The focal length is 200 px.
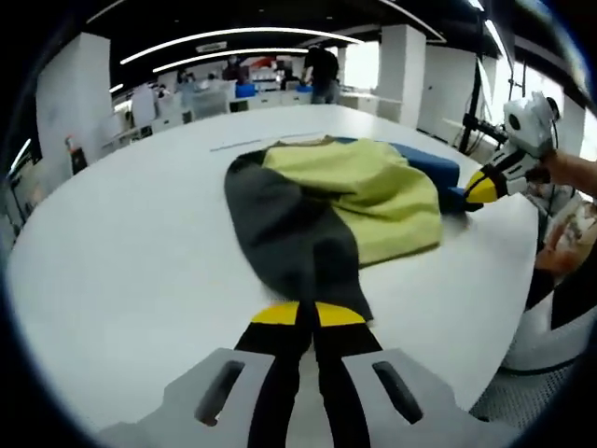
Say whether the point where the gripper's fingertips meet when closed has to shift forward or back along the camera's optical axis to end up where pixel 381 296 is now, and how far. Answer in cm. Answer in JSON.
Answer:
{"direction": "forward", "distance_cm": 2.3}

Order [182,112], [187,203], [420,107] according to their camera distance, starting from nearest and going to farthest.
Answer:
[187,203] < [182,112] < [420,107]

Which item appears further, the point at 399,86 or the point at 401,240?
the point at 399,86

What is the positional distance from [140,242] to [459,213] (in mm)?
447

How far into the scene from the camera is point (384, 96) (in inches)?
141.80

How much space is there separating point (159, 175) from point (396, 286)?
1.495 feet

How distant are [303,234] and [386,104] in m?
4.310

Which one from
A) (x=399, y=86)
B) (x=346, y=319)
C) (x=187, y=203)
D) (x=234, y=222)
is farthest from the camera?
(x=399, y=86)

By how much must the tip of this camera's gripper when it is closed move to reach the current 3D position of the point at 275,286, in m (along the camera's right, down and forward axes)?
(-0.022, 0.002, 0.026)

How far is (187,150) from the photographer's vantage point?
427 millimetres

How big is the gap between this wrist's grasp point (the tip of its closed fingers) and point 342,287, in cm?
3.3

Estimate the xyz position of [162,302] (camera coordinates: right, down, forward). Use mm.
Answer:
(-129, 74, 131)

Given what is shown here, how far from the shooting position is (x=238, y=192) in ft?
0.784

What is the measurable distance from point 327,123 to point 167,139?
0.600 meters

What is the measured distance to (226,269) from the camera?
0.547 ft

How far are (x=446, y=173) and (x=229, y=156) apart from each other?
0.407 meters

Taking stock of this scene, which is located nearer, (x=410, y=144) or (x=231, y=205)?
(x=231, y=205)

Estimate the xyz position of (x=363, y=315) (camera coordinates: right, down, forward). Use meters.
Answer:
(0.040, 0.068, 0.126)

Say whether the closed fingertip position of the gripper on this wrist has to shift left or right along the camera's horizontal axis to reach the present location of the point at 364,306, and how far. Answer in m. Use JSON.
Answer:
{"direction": "right", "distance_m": 0.044}

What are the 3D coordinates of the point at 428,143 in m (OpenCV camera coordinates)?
(0.400, -0.252, 0.528)

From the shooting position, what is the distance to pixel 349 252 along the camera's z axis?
0.166 metres

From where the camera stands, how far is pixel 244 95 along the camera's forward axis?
190.0cm

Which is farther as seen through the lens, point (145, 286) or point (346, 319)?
point (145, 286)

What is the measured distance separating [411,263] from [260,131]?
52.2 centimetres

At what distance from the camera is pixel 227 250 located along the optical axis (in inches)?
7.25

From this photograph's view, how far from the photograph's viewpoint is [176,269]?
0.161 metres

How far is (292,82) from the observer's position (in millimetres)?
3476
